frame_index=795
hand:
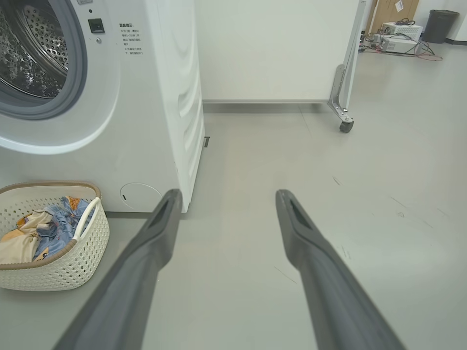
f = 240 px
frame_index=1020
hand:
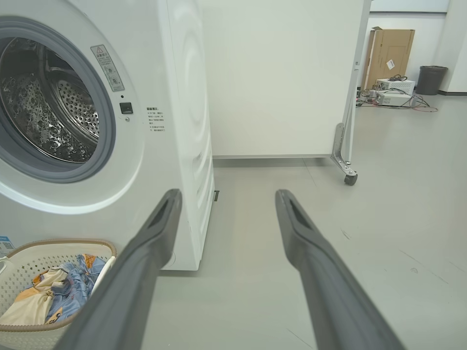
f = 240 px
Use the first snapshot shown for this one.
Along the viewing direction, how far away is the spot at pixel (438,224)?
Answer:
It's 0.654 m away.
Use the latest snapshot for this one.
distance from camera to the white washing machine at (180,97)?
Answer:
It's about 0.479 m away.
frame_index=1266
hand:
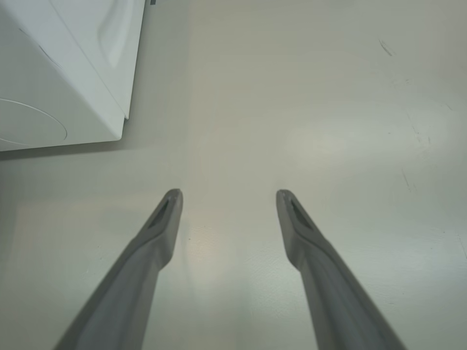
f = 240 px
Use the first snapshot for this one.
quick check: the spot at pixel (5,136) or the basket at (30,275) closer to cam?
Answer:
I'd say the basket at (30,275).
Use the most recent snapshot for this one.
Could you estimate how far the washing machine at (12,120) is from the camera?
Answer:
Looks like 0.276 m.
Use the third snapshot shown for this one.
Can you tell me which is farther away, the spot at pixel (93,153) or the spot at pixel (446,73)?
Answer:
My answer is the spot at pixel (446,73).
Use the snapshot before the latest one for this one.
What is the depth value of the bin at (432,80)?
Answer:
Looks like 2.604 m.
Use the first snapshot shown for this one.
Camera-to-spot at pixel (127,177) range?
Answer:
0.554 m.
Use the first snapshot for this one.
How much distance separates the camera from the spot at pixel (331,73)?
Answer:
Roughly 1.062 m.
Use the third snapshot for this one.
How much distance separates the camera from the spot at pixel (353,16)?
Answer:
Estimated at 0.503 m.
